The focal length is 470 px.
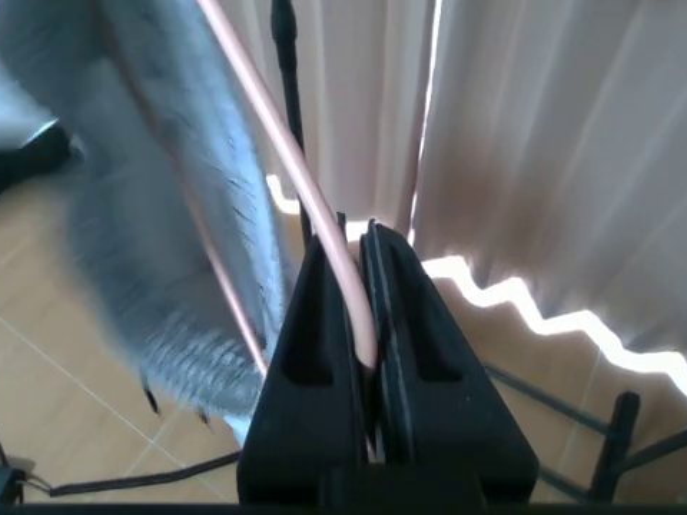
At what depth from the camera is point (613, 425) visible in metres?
1.014

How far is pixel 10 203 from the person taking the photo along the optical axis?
1.471m

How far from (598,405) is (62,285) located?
1430 millimetres

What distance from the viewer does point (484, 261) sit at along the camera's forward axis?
3.892 ft

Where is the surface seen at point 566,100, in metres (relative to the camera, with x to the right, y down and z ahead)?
(0.355, -0.251, 0.757)

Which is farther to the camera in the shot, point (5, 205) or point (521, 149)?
point (5, 205)

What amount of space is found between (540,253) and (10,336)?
1394mm

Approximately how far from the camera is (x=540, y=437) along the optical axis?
1.022 meters

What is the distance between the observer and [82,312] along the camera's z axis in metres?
1.272

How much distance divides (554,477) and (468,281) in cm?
47.2

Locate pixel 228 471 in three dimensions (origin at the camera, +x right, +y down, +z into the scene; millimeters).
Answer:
(-259, 480, 1028)

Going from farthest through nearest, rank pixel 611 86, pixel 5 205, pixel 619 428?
pixel 5 205
pixel 619 428
pixel 611 86

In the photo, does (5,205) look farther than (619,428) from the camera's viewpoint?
Yes

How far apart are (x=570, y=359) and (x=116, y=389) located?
1.096m

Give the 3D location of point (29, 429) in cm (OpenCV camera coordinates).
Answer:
(-77.5, 42.5, 110.0)

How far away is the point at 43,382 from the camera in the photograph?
1158 millimetres

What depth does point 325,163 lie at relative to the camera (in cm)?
115.2

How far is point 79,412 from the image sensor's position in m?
1.113

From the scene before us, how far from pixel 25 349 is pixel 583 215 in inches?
55.13

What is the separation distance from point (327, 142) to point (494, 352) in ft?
2.070

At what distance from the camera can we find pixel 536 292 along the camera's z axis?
1169 mm

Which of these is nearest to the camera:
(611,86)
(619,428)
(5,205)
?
(611,86)

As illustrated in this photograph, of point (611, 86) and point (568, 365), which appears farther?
point (568, 365)
